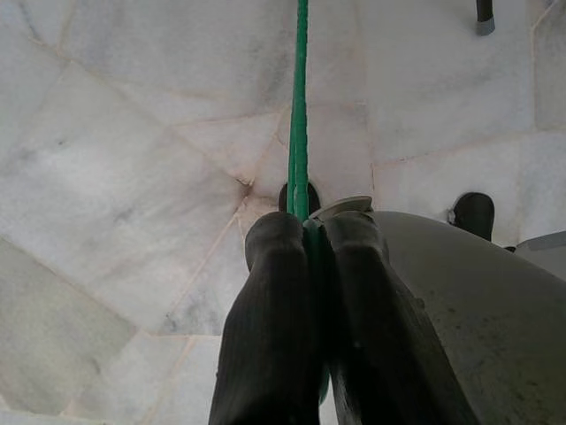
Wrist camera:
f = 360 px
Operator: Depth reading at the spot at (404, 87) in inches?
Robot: 23.1 inches
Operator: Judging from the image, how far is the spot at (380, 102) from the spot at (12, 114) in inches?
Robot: 24.0 inches
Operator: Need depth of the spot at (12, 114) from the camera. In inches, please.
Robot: 23.1 inches
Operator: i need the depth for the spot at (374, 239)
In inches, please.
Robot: 3.2 inches
